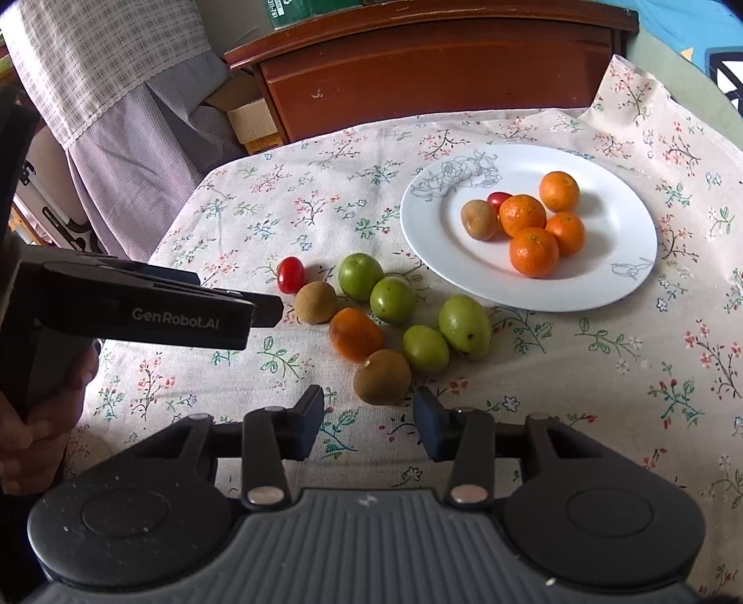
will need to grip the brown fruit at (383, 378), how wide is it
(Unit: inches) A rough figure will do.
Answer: Around 1in.
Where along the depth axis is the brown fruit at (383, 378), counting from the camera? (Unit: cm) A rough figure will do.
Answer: Around 17cm.
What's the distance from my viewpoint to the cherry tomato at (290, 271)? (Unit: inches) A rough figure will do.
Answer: Around 10in.
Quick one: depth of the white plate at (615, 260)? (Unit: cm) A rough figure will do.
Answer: Around 19cm.
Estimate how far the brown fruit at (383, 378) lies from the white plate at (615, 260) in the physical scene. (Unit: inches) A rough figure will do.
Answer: Around 7in.
